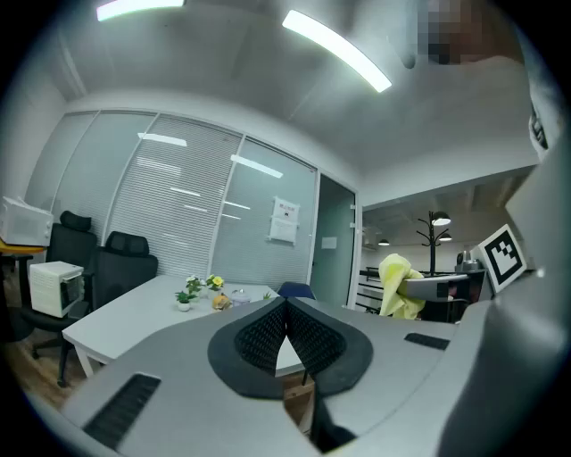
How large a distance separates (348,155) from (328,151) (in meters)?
0.596

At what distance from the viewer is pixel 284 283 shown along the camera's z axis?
1.374m

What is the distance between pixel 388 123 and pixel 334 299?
320.7 cm

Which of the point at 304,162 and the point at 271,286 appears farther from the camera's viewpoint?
the point at 304,162

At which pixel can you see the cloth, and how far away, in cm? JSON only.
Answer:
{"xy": [396, 286], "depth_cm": 15.5}

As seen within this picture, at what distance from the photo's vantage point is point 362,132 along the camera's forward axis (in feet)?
6.225

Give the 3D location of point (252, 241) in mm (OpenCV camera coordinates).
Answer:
(-334, 123, 1360)

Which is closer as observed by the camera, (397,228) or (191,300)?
(191,300)

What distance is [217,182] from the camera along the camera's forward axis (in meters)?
1.244

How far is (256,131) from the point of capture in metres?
1.512

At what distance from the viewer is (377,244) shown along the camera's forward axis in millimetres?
2697

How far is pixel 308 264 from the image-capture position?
1.648m

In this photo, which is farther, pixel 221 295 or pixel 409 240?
pixel 409 240

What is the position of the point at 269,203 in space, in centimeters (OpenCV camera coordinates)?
(-17.4, -29.0, 149.4)

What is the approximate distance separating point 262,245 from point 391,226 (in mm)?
2732

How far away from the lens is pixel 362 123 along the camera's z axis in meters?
1.743

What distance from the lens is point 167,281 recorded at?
2.566 ft

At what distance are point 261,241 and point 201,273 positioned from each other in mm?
673
